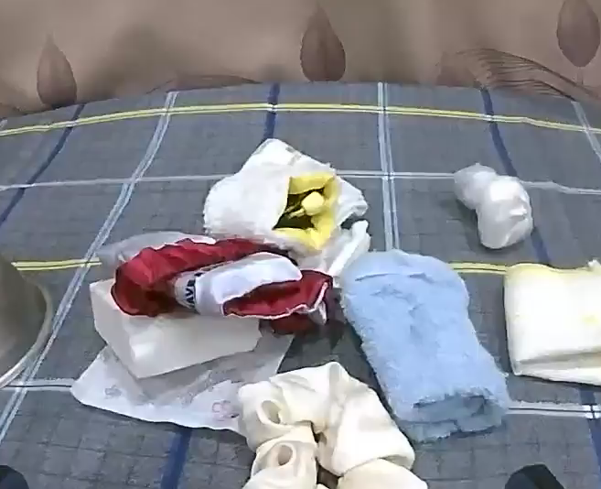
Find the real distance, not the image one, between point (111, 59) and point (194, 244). 36.8 centimetres.
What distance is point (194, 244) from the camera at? 27.1 centimetres.
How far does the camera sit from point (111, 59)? 54.6 centimetres.
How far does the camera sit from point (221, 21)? 52.6 centimetres.
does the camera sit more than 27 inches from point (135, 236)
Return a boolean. False
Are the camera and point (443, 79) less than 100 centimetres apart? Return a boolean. True
